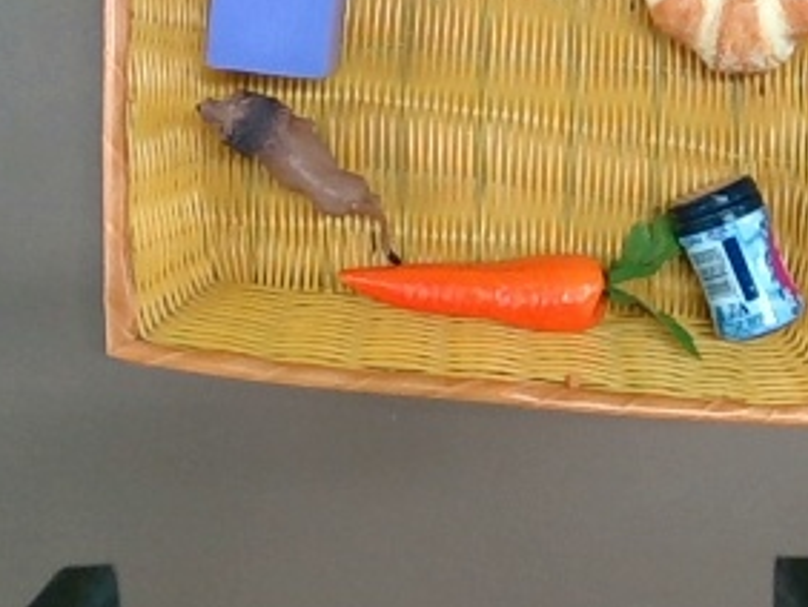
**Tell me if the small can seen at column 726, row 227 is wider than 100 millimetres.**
No

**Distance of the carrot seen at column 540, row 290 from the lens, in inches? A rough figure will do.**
23 inches

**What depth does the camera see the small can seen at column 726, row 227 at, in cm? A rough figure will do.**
57 centimetres

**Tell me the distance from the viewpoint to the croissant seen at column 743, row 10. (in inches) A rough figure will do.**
22 inches

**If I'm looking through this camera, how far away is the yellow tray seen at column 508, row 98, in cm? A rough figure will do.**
61 centimetres

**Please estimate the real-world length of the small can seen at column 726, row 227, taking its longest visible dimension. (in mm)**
79 millimetres

